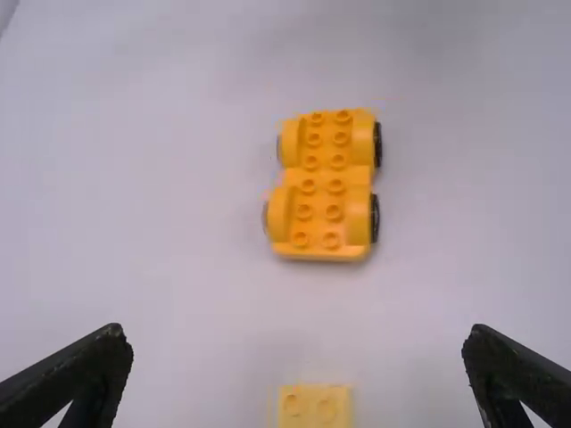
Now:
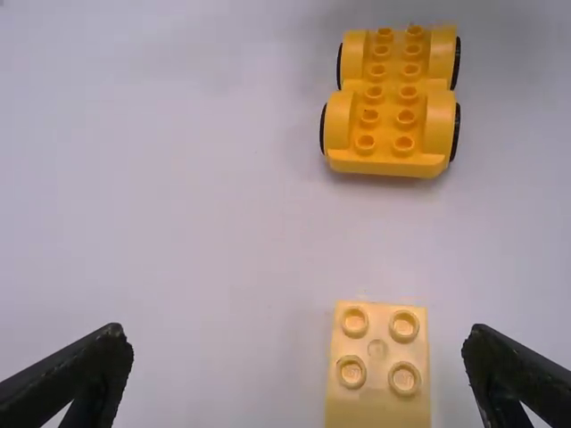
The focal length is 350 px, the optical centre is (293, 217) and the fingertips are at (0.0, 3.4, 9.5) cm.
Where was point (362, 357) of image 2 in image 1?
out of view
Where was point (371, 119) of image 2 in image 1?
[305, 214]
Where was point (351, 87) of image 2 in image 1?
[288, 179]
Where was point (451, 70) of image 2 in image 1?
[373, 157]
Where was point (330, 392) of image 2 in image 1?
out of view
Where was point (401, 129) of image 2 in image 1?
[331, 222]
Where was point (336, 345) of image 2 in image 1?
[280, 423]
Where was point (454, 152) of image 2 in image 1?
[376, 237]
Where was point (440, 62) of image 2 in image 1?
[361, 151]
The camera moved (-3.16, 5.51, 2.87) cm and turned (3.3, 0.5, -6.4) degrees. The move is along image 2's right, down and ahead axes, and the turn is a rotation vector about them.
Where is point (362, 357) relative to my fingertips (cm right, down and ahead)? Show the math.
In image 1: out of view, so can't triangulate
Estimated depth: about 11.3 cm
Right of the camera = (x - centre x) * depth / focal length = (362 - 293) * 11.3 / 350 = 2.2 cm
Down from the camera = (y - centre y) * depth / focal length = (357 - 217) * 11.3 / 350 = 4.5 cm
From the fingertips = (right, down, depth) - fingertips = (2.2, 4.5, 11.3) - (0.0, 3.4, 9.5) = (2.2, 1.1, 1.8) cm
If I closed now, would that point be between the fingertips? no
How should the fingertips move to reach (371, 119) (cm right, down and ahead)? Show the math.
In image 1: (305, 214)
Lens distortion: small
Without the rotation = (305, 214) rotated by (-3.3, -0.5, 6.4) degrees = (301, 235)
Disparity in y = 235 - 119 = 116 px
Pixels from centre = 235 - 217 = 18 px
Depth = (focal length * move down - pixels from centre * move ahead) / disparity = (350 * 5.51 - 18 * 2.87) / 116 = (1928.5 - 51.66) / 116 = 1876.84 / 116 = 16.2 cm
Right of the camera = (x - centre x) * depth / focal length = (371 - 293) * 16.2 / 350 = 3.6 cm
Down from the camera = (y - centre y) * depth / focal length = (119 - 217) * 16.2 / 350 = -4.5 cm
From the fingertips = (right, down, depth) - fingertips = (3.6, -4.5, 16.2) - (0.0, 3.4, 9.5) = (3.6, -7.9, 6.7) cm
If I closed now, would that point be between the fingertips? no
